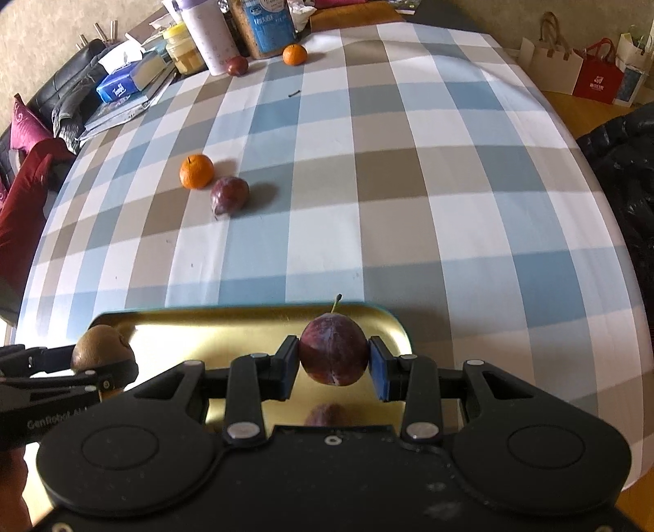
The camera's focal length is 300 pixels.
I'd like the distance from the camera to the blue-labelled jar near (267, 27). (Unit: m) 0.370
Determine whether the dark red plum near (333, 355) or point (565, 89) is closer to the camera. dark red plum near (333, 355)
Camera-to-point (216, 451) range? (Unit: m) 0.048
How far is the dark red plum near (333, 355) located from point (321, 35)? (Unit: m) 0.515
